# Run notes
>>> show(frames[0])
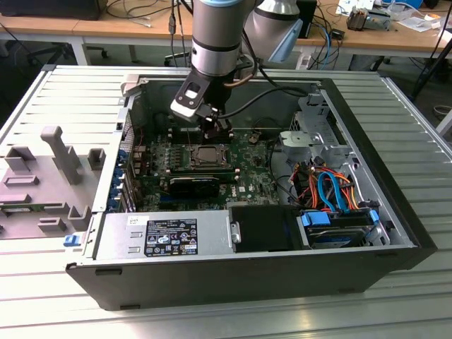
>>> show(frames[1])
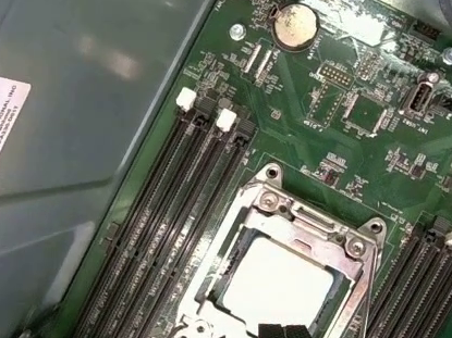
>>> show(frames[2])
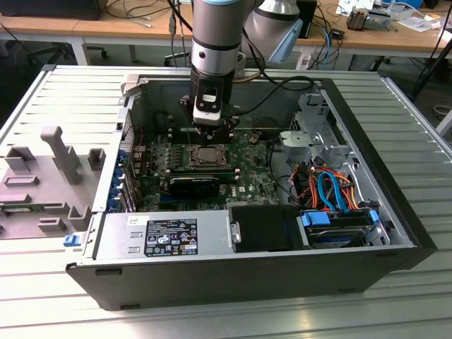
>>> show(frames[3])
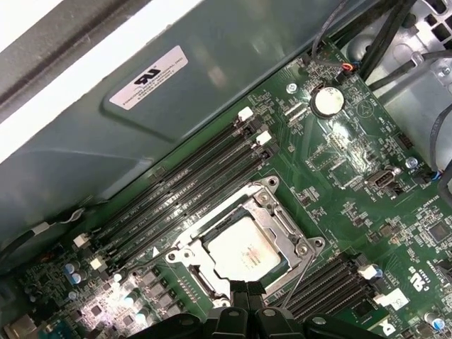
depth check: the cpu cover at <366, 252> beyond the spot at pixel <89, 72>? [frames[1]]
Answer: Yes
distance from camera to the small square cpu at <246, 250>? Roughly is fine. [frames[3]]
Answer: 0.20 m
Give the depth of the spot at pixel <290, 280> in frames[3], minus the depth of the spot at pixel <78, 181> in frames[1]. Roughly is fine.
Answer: 0.03 m
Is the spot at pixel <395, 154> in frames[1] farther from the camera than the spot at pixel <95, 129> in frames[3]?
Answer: Yes
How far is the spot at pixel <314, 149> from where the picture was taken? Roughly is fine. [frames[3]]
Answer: 0.20 m
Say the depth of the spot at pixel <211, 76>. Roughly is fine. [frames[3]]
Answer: 0.14 m
